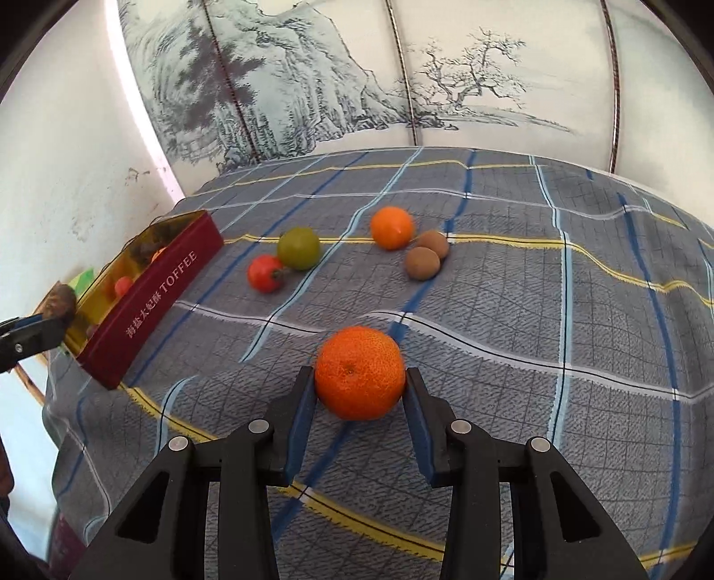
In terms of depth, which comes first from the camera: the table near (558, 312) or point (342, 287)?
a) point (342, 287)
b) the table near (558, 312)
b
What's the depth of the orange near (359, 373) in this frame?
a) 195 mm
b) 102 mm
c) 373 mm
b
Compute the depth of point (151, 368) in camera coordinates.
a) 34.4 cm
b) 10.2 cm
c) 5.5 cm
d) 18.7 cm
d
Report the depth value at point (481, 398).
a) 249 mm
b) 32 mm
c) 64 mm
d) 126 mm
d
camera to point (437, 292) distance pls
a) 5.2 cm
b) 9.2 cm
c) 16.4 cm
c
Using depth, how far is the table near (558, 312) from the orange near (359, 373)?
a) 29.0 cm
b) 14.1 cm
b
